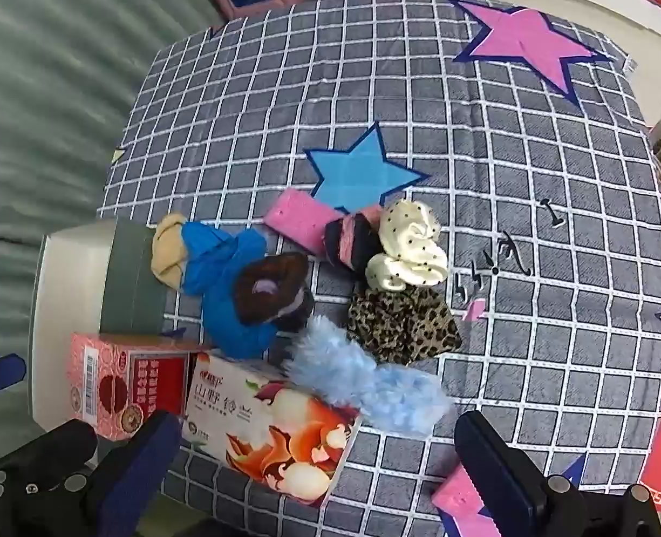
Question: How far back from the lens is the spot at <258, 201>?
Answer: 34.2 centimeters

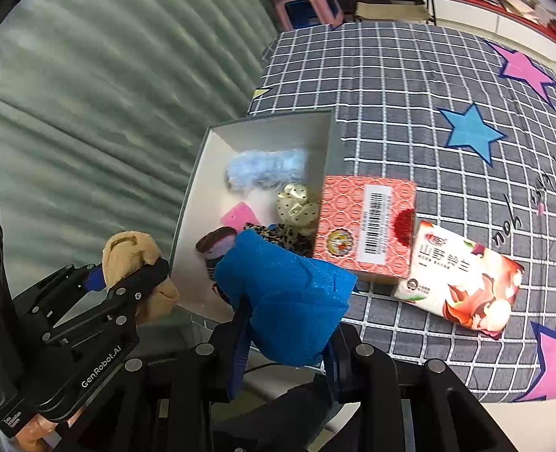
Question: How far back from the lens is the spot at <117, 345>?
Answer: 9.0 centimeters

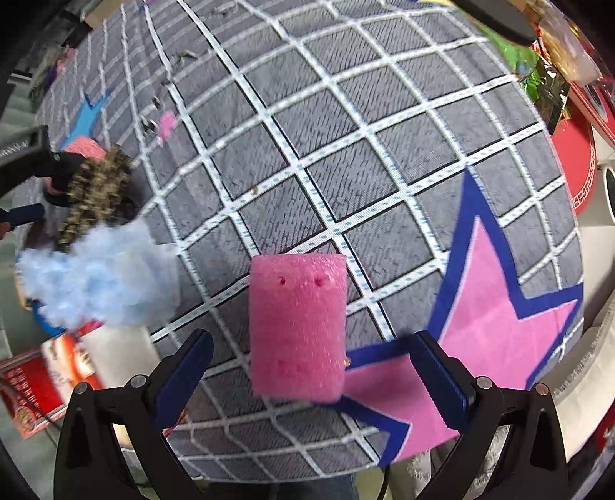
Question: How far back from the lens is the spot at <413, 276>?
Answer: 11.3 centimeters

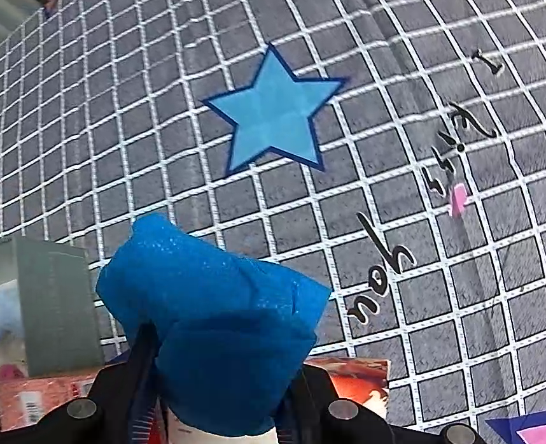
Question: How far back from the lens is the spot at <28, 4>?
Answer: 115.9 centimeters

